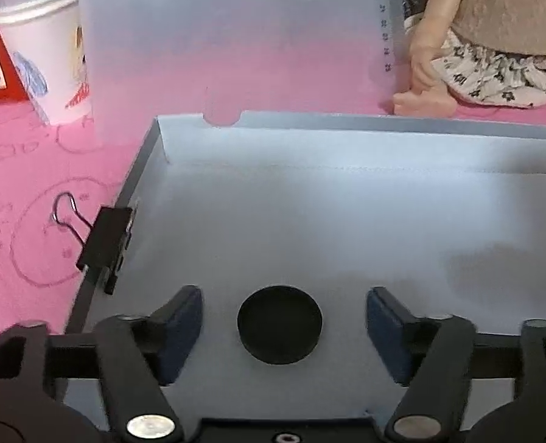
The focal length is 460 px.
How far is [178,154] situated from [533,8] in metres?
0.273

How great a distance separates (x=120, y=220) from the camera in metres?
0.184

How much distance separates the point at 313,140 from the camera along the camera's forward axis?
0.244m

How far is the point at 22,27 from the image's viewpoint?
0.239 metres

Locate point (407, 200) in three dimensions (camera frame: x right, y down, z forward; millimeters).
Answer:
(70, -10, 231)

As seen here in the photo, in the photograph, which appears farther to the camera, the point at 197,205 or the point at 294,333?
the point at 197,205

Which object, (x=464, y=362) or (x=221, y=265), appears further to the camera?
(x=221, y=265)

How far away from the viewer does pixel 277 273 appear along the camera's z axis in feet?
0.663

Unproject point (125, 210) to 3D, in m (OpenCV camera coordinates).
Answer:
(-0.063, -0.004, 0.187)

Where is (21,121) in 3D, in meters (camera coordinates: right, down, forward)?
(-0.196, -0.074, 0.309)

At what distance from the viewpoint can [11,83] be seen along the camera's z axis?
32.3cm

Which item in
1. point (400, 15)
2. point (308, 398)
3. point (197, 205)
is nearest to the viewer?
point (308, 398)

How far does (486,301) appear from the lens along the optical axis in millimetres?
187

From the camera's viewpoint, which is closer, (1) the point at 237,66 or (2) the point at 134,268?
(2) the point at 134,268

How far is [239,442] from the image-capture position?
60 mm

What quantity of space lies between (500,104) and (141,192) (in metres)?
0.254

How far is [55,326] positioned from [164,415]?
0.484 feet

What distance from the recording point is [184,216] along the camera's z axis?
22.6 cm

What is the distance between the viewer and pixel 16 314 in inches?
7.46

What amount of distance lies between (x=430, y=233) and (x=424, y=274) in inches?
1.00

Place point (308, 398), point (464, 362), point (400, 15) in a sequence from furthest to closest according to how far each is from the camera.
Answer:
point (400, 15), point (308, 398), point (464, 362)

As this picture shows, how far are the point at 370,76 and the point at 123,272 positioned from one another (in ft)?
0.694

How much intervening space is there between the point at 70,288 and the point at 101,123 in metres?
0.124
